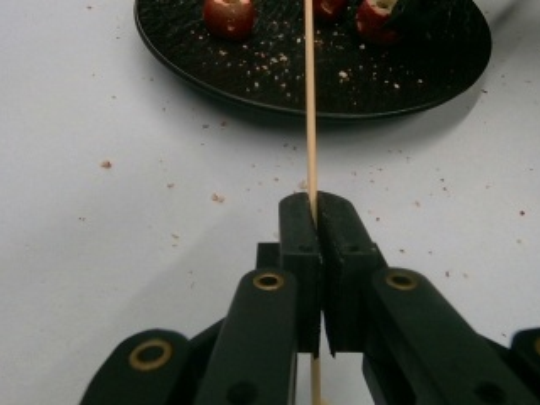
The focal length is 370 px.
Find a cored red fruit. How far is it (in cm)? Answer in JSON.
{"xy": [225, 19], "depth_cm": 20.3}
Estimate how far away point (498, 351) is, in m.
0.060
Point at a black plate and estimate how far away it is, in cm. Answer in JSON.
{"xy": [377, 81], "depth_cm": 19.4}
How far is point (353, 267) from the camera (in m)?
0.075
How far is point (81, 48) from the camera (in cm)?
21.7
